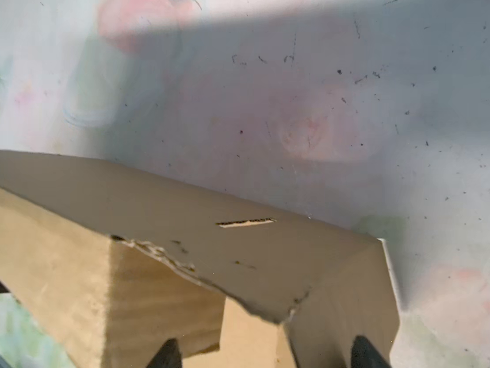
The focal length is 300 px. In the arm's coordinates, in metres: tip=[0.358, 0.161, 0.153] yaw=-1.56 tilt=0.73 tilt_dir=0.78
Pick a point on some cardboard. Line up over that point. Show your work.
Cardboard: at (61, 220)
Where the gripper would land: (362, 263)
Offset right in the picture: about -0.083 m
Offset up in the picture: about 0.037 m
Picture right, in the arm's axes = (cos(yaw), sin(yaw)) = (cos(-1.56), sin(-1.56)) = (0.011, -1.000)
Picture up, in the arm's axes = (-sin(yaw), cos(yaw)) = (1.000, 0.011)
Move = offset right * picture right + offset up * picture up = -0.083 * (0.011, -1.000) + 0.037 * (1.000, 0.011) = (0.036, 0.083) m
New position = tip + move = (0.358, 0.161) + (0.036, 0.083) = (0.394, 0.244) m
Distance to move = sqrt(0.036^2 + 0.083^2) = 0.090 m
Lined up already (within 0.02 m)? 0.090 >= 0.02, so no
